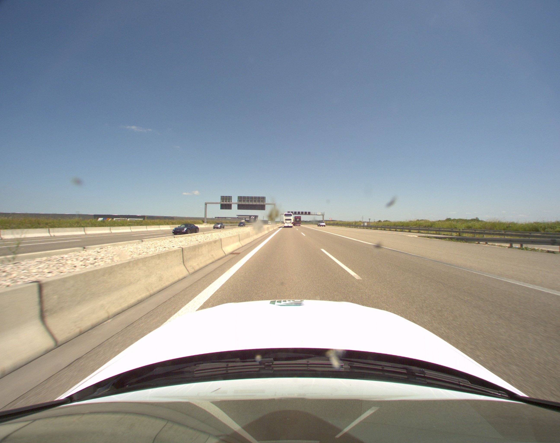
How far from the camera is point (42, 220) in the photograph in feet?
76.7

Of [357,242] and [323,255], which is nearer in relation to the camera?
[323,255]

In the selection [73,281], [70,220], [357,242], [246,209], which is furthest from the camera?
[246,209]

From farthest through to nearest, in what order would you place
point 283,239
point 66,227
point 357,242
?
point 66,227, point 283,239, point 357,242

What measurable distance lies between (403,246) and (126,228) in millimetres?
35362

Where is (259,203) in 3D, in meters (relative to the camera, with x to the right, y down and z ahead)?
(-7.55, -5.08, 65.21)

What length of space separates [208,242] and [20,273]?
16.3 ft

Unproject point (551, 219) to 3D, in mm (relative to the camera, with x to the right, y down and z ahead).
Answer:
(25269, -120, 19754)

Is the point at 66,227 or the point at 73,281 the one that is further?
the point at 66,227

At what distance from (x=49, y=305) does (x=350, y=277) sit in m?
5.77

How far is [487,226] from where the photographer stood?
985 inches

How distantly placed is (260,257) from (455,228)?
32.4m

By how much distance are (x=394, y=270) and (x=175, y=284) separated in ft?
20.6

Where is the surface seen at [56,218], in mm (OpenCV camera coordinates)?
(-27512, -261, 25350)

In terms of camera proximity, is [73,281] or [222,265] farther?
[222,265]

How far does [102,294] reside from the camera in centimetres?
342

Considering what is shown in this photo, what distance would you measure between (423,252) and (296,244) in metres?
7.42

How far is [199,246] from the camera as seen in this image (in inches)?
287

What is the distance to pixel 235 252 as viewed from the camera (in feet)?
34.9

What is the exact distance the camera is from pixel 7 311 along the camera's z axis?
2.28m

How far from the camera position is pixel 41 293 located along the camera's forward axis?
8.52 feet

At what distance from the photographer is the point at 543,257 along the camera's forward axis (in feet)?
28.3

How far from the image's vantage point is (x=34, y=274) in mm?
3307
